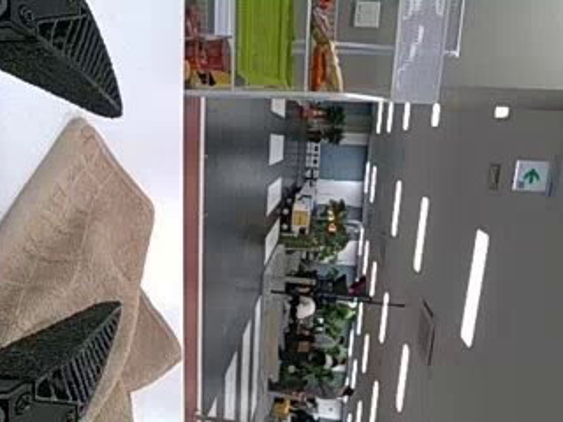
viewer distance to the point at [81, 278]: 31.4 centimetres
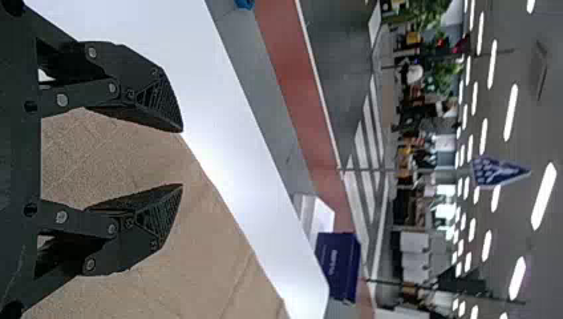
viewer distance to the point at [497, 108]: 655.7 centimetres
